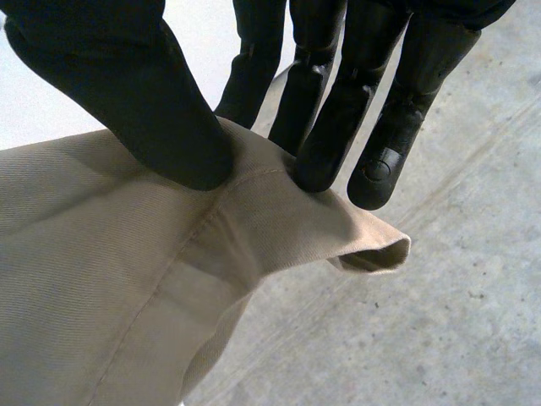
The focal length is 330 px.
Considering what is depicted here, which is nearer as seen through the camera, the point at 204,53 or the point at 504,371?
the point at 504,371

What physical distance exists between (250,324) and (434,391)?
357 mm

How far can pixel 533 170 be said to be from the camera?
64.5 centimetres

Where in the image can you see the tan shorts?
[111,270]

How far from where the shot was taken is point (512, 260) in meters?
0.602

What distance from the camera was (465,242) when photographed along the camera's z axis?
64.0cm

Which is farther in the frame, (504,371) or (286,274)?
(286,274)

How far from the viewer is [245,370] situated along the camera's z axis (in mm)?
670

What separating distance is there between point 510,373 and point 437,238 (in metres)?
0.246

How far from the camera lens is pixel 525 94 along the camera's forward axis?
0.698m

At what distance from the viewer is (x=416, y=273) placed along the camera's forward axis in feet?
2.126

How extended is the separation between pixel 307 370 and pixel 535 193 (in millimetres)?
552

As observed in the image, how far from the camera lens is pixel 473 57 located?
0.770 metres

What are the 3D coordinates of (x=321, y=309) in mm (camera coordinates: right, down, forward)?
(110, 223, 676)

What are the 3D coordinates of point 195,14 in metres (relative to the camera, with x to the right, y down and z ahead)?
(-0.165, -0.426, 0.760)

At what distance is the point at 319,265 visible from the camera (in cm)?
71.8

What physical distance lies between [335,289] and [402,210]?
0.221m
